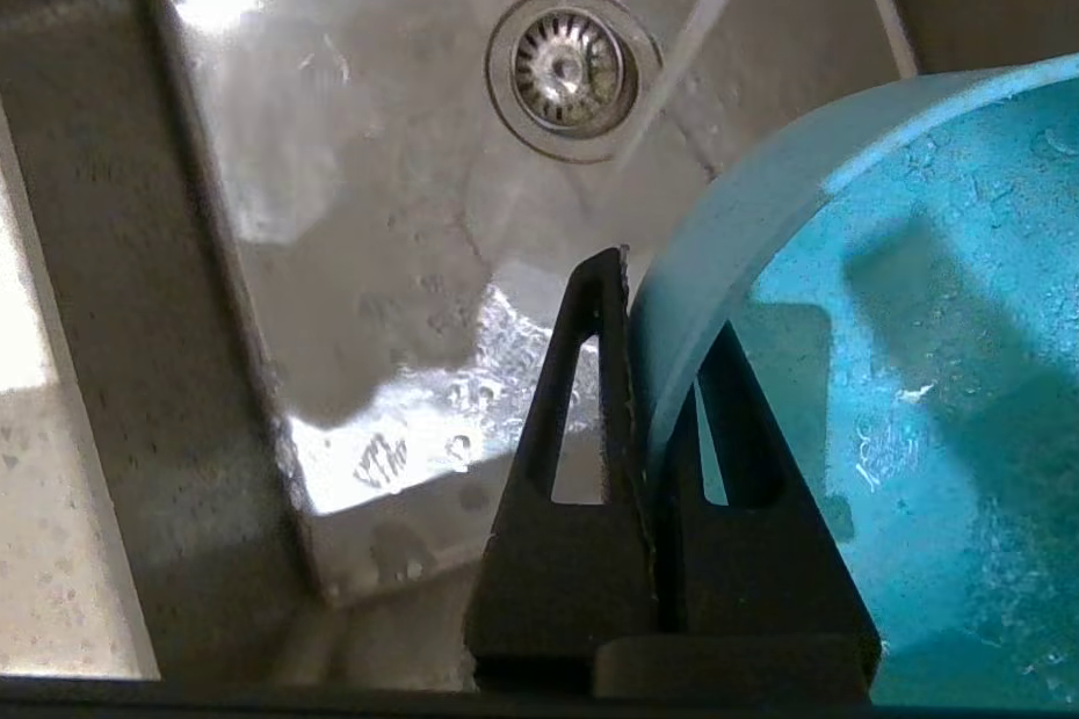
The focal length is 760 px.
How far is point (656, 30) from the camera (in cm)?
49.5
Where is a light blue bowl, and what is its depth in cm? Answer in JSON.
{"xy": [991, 256], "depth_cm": 14.9}
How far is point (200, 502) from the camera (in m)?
0.289
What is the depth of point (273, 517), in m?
0.382
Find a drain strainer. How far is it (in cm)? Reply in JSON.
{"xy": [573, 53], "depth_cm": 48.2}
